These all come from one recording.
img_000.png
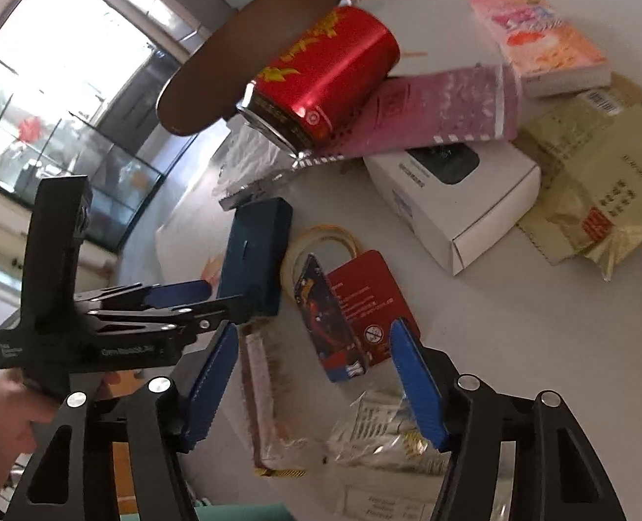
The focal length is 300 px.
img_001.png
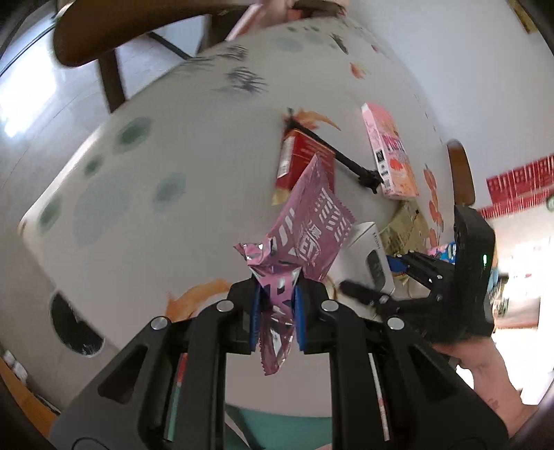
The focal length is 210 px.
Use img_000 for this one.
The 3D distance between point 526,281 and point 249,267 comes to 0.181 m.
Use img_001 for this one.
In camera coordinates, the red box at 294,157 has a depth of 0.232 m.
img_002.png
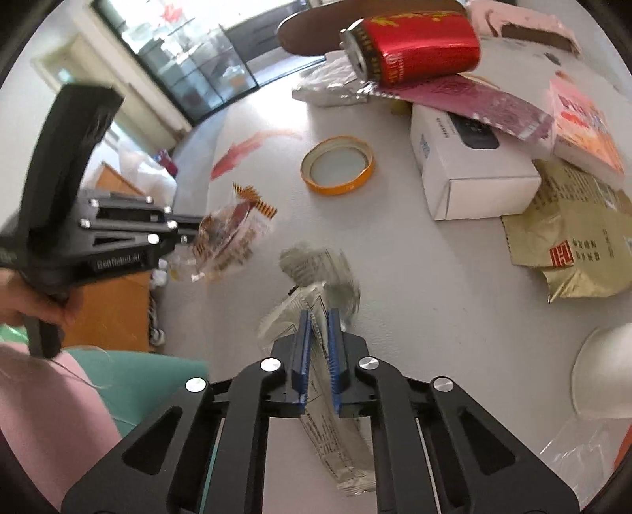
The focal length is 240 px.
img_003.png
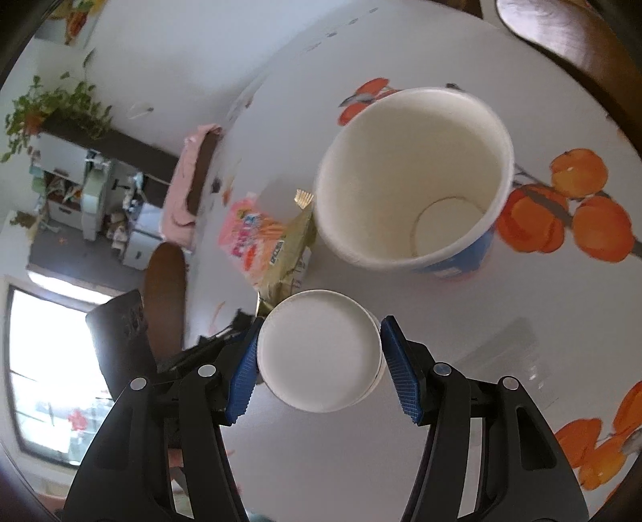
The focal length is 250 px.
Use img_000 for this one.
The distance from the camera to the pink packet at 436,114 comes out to 0.155 m.
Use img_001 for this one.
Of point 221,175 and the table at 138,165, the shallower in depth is the table at 138,165.
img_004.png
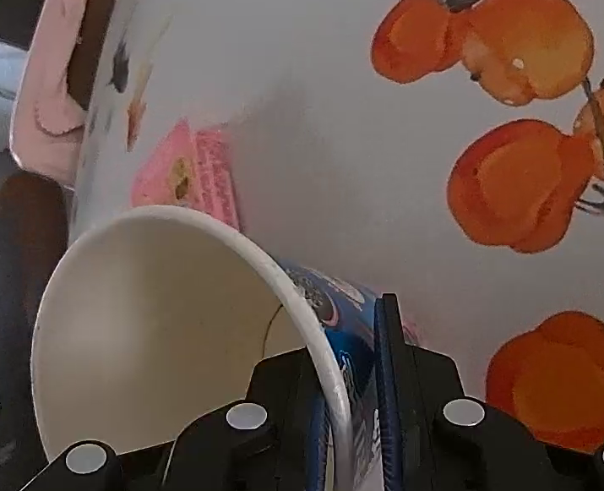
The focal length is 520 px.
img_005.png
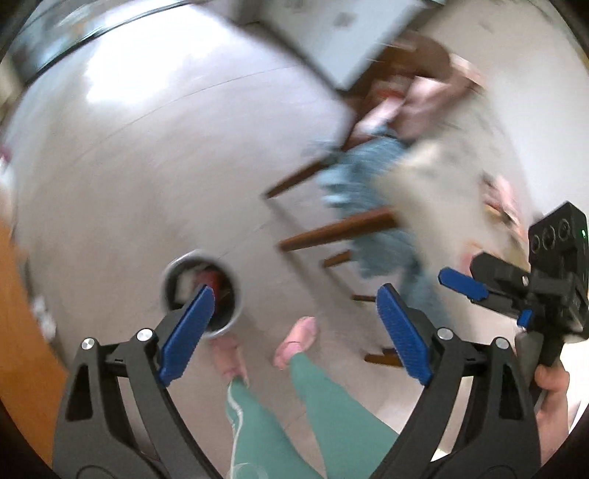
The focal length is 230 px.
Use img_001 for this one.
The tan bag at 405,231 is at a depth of 0.337 m.
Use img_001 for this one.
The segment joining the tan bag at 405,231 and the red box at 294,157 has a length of 0.252 m.
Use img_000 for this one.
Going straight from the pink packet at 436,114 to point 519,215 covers 0.076 m.
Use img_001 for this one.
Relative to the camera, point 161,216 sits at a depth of 0.173 m.
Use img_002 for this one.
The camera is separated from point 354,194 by 0.162 m.
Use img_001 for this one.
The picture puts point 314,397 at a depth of 0.209 m.
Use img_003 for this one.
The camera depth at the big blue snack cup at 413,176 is 0.149 m.
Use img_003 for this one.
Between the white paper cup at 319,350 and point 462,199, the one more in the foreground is the white paper cup at 319,350.
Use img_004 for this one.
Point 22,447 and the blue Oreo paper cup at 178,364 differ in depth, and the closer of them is the blue Oreo paper cup at 178,364.
